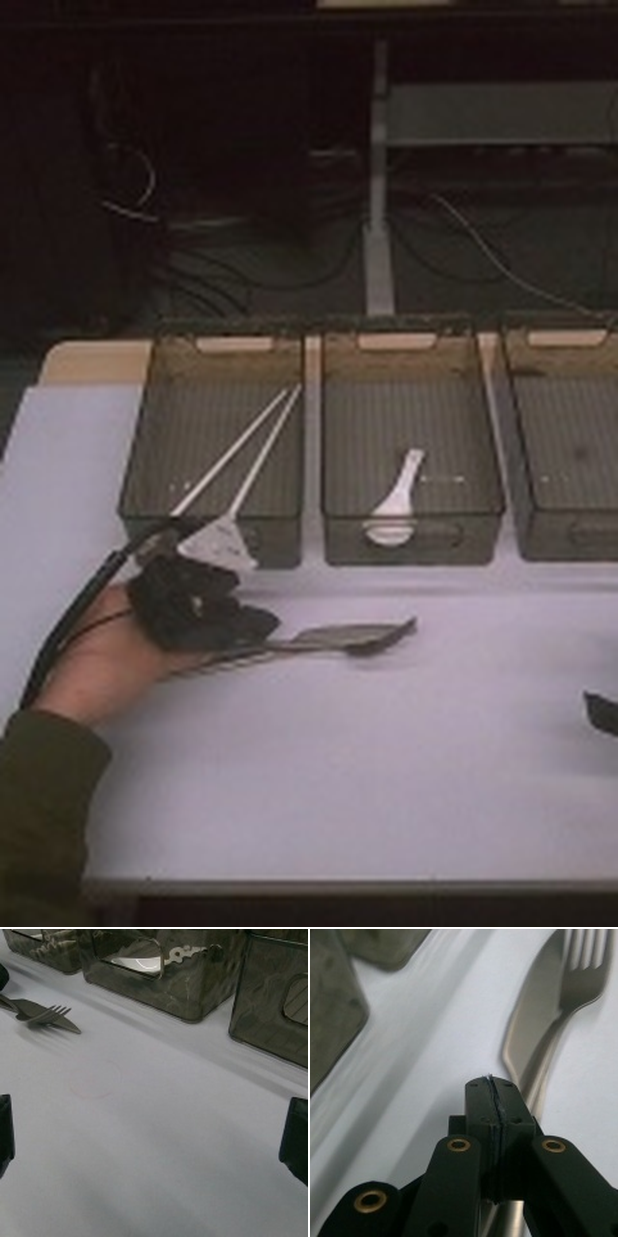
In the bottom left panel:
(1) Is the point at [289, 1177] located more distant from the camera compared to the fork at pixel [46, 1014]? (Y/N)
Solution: N.
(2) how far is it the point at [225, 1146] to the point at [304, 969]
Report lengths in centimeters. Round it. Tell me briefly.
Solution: The distance from the point at [225, 1146] to the point at [304, 969] is 11 cm.
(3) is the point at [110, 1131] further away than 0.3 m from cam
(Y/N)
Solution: N.
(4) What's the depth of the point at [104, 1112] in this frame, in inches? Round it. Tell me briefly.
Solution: The range from the camera to the point at [104, 1112] is 7 in.
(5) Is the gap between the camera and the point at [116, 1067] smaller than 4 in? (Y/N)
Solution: N.
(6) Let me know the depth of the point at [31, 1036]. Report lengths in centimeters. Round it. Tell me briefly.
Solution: The point at [31, 1036] appears at a camera distance of 24 cm.
